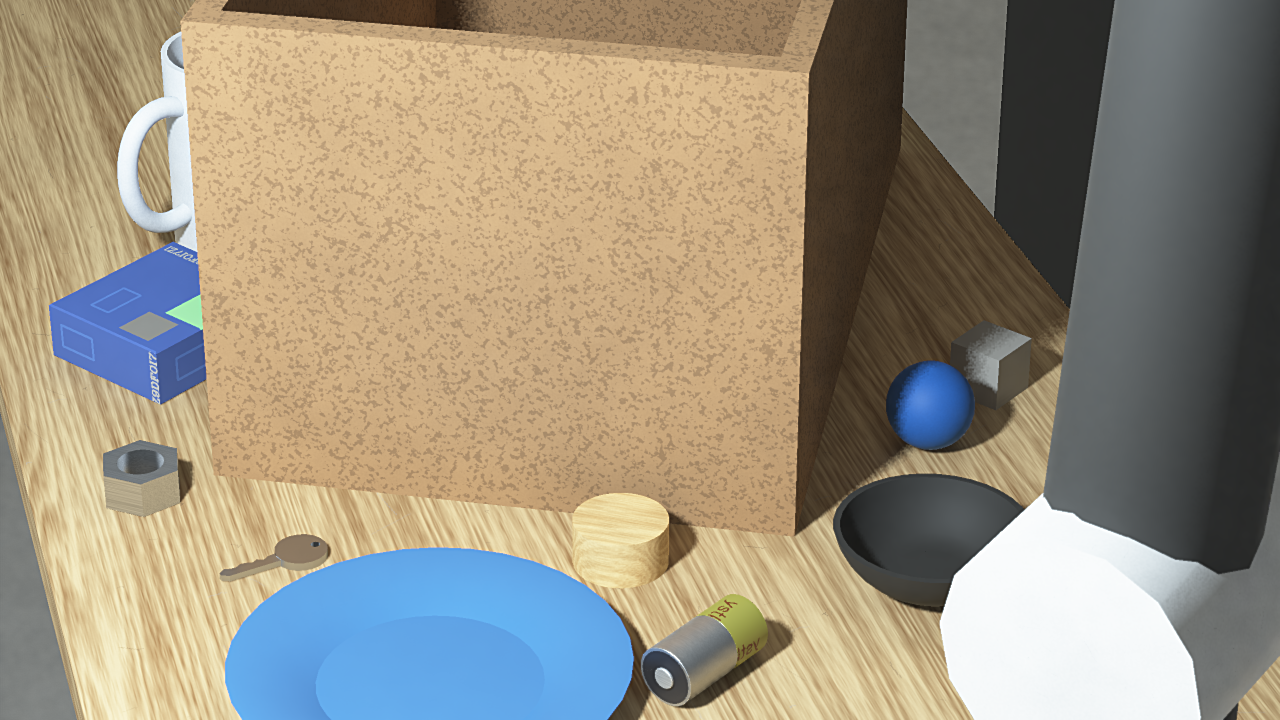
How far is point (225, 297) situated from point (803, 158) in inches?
10.39

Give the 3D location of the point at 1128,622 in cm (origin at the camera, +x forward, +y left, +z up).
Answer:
(101.2, -14.8, -8.0)

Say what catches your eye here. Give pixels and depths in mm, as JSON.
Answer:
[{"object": "cube", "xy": [993, 363], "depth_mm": 1515}, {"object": "bowl", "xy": [919, 532], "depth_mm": 1426}]

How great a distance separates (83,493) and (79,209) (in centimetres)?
27.1

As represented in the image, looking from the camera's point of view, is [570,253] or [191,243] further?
[191,243]

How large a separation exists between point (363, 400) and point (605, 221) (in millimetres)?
145

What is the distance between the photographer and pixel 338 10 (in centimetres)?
155.8

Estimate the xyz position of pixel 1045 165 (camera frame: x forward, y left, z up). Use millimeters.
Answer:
(2183, -266, 127)

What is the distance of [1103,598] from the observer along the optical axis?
3.327 ft

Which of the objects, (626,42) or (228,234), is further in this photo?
(626,42)

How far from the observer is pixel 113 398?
1533 mm

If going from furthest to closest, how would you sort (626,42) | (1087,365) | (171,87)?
(626,42), (171,87), (1087,365)

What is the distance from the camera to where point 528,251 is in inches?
54.67

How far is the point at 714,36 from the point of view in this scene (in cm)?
173.0

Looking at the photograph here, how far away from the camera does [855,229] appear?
156.5 centimetres

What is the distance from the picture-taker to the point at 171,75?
5.254ft

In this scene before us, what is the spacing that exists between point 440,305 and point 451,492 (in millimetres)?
94

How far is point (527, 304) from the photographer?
1402mm
